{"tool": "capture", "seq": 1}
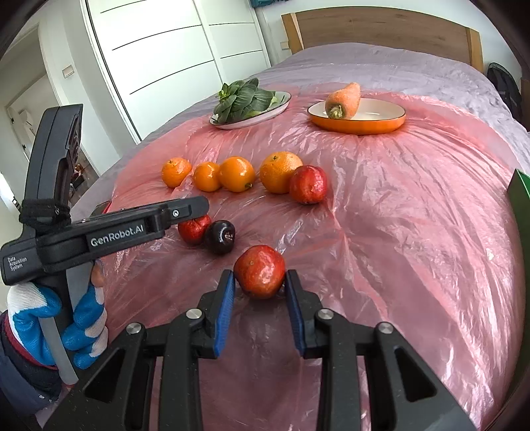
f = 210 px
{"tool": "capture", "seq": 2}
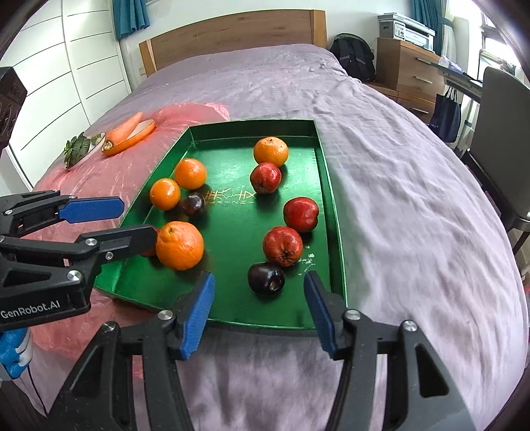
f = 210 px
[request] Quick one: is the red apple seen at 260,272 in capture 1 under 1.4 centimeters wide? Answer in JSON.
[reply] {"result": false}
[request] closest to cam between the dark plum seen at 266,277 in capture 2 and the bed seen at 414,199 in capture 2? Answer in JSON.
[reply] {"result": "dark plum"}
